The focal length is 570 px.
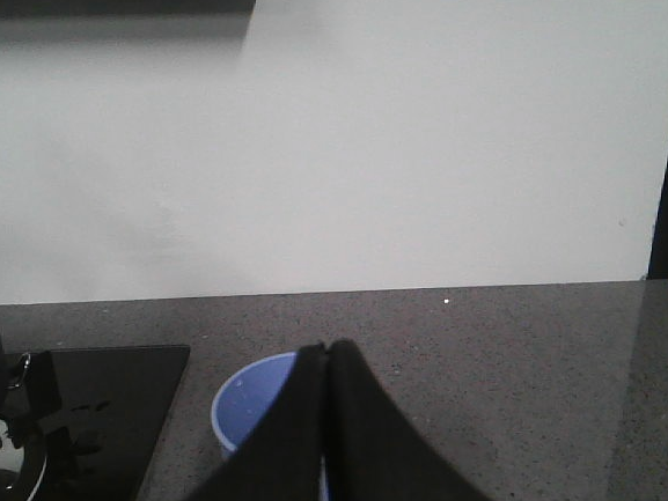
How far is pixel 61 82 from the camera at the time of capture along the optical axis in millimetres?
509

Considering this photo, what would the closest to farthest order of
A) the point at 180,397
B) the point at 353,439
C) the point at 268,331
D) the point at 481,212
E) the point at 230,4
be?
the point at 353,439 < the point at 180,397 < the point at 230,4 < the point at 268,331 < the point at 481,212

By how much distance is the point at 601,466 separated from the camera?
385mm

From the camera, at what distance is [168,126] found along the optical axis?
0.529 meters

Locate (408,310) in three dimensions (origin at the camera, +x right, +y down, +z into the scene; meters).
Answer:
(0.073, 0.059, 0.566)

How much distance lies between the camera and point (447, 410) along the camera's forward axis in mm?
438

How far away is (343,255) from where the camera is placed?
23.27 inches

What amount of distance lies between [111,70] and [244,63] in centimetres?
11.9

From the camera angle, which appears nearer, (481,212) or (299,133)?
(299,133)

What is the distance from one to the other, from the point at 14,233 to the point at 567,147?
55.0cm

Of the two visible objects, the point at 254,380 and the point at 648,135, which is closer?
the point at 254,380

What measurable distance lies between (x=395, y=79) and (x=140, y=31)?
0.230m

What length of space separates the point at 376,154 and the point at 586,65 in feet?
0.669

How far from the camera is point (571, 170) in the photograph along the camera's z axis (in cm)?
56.2

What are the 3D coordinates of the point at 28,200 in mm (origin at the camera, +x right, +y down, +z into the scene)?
(-298, -49, 554)

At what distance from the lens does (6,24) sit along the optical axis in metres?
0.488

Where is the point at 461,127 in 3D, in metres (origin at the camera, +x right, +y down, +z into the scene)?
(0.121, -0.117, 0.540)

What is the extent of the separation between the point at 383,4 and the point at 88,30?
0.258 m

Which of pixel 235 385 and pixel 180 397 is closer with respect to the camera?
pixel 235 385

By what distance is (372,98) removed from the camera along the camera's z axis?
0.525m

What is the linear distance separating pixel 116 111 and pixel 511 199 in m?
0.389

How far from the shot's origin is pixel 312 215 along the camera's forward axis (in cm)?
57.1

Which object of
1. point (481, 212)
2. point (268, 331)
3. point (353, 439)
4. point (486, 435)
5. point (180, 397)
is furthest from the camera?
point (481, 212)
